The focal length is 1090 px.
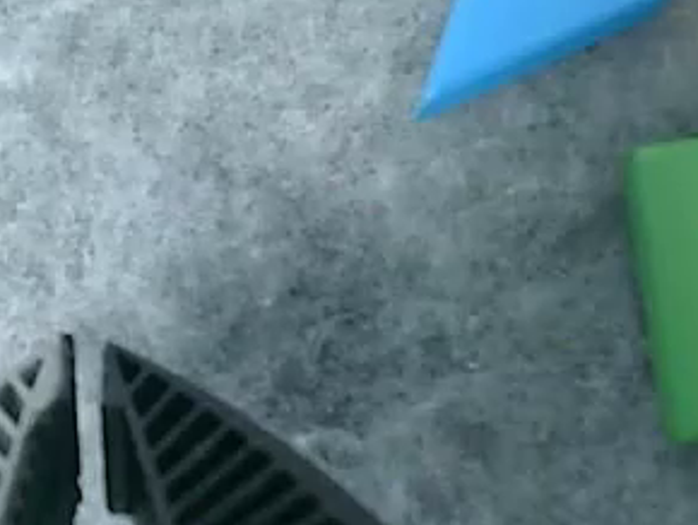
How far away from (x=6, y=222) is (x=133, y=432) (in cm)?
4.8

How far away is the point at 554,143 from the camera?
0.453 ft

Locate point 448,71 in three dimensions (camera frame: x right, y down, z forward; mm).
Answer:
(12, -23, 134)

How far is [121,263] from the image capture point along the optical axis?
141mm

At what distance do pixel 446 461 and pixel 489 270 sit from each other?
23 mm

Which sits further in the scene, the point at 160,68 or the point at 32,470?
the point at 160,68

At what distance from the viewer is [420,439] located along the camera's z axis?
0.136 metres

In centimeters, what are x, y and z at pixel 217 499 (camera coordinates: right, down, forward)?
(-1.2, 2.2, 10.1)

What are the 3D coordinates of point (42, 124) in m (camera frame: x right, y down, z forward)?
(-0.041, -0.019, 0.144)

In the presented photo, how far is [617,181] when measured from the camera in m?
0.137

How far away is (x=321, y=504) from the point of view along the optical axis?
0.325ft

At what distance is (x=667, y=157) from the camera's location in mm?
122

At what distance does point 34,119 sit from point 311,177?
3.9 centimetres

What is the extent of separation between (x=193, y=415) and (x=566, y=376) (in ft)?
0.158

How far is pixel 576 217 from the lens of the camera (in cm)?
13.7

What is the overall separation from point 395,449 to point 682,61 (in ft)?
0.188

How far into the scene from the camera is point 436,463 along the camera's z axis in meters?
0.136

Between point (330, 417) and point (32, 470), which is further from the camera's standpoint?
point (330, 417)

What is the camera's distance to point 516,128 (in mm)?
139

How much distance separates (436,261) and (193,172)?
0.108 feet
